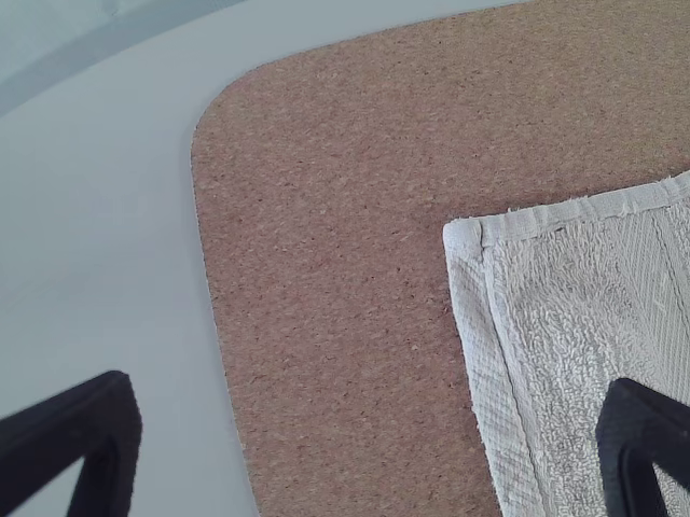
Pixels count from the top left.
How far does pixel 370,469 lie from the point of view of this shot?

~0.186 m.

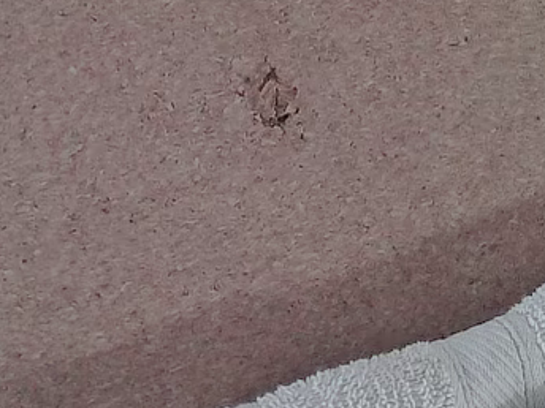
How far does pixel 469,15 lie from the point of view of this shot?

~0.223 m.

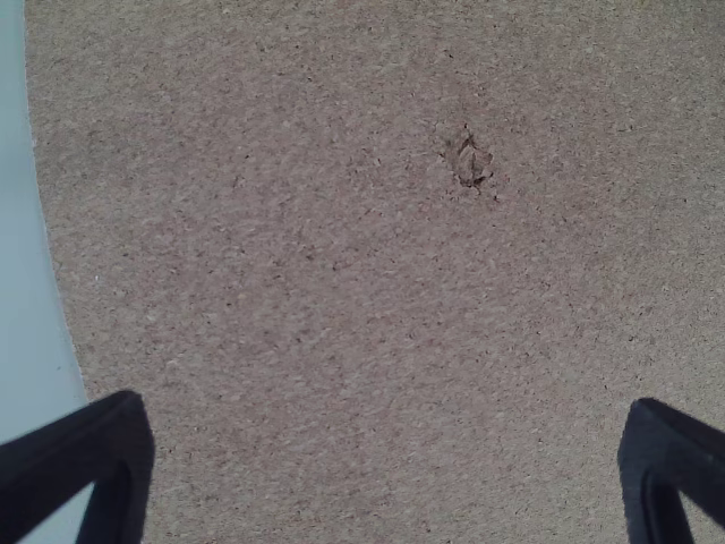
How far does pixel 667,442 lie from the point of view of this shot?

~0.078 m.

